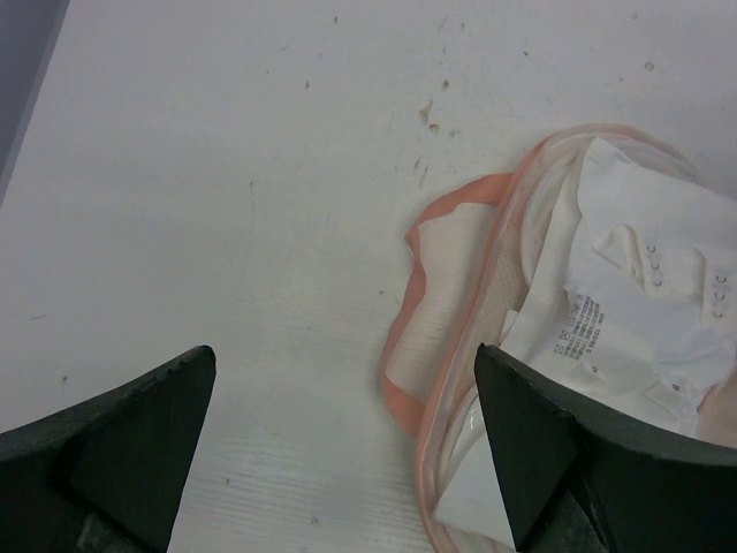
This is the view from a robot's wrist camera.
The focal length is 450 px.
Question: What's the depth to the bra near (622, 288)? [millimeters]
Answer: 276

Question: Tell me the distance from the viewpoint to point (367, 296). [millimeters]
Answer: 312

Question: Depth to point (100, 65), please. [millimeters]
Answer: 347

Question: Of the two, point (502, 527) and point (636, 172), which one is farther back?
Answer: point (636, 172)

